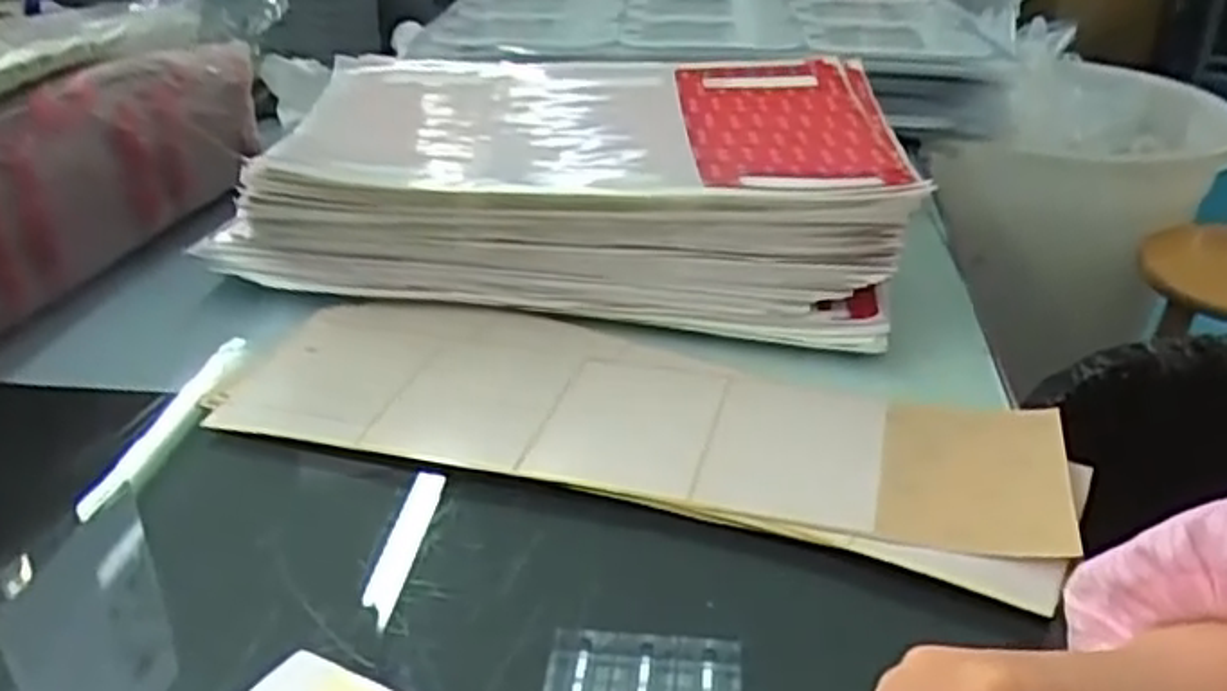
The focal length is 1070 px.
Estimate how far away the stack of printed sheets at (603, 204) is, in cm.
59.6
